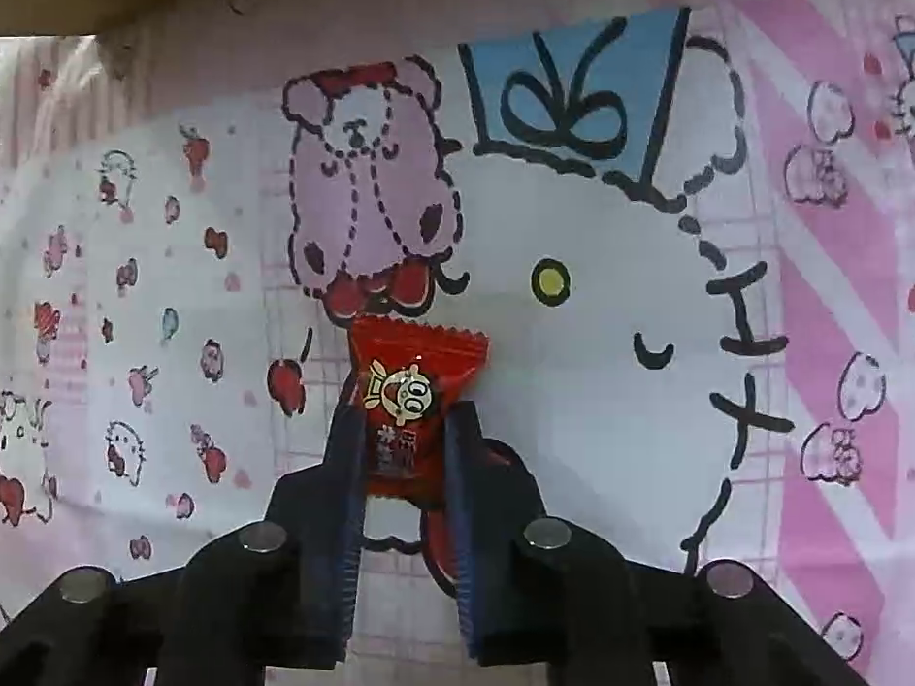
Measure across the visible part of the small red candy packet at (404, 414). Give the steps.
Physical size ≈ 3.7 cm
Endpoints: (390, 495), (421, 324)
Size in pixels = sqrt((421 - 390)^2 + (495 - 324)^2) = 174 px
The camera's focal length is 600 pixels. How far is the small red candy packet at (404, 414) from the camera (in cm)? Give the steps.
Distance from the camera = focal length * physical size / size in pixels = 600 * 3.7 / 174 = 12.8 cm
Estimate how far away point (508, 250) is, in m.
0.124
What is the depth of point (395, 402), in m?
0.119
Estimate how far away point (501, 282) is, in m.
0.124
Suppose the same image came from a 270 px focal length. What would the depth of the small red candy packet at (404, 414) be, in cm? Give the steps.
Distance from the camera = focal length * physical size / size in pixels = 270 * 3.7 / 174 = 5.7 cm
